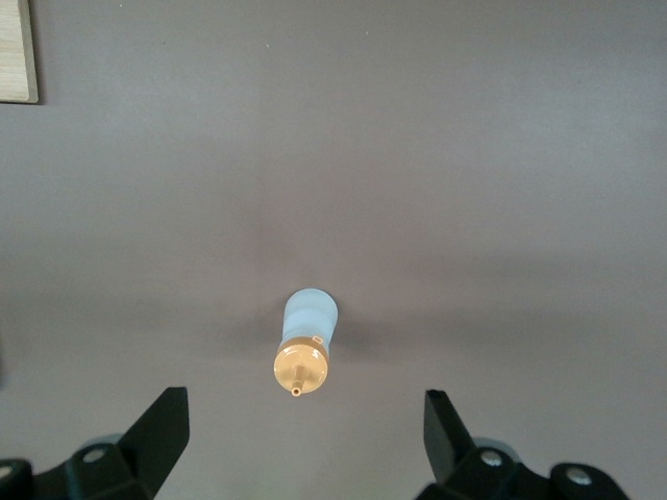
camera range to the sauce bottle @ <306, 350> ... 15 in.
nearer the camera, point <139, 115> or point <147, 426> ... Point <147, 426>.
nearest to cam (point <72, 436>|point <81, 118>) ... Point <81, 118>.
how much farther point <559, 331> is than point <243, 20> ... 3 in.
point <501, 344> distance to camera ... 22 in.
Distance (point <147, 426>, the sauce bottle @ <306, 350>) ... 11 in.
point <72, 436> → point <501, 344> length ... 25 in.
